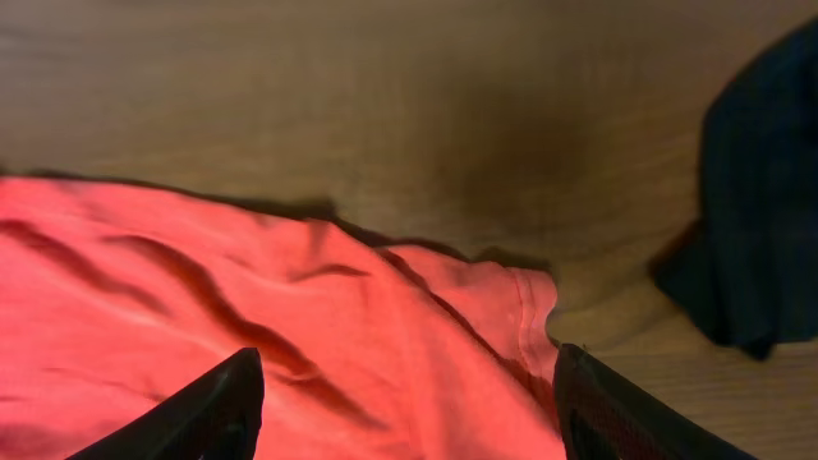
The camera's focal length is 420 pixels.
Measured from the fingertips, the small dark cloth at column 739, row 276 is 180 mm away.
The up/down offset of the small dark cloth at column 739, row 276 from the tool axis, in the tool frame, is 27 mm down.
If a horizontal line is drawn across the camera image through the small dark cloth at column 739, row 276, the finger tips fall below it.
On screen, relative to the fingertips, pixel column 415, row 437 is lower.
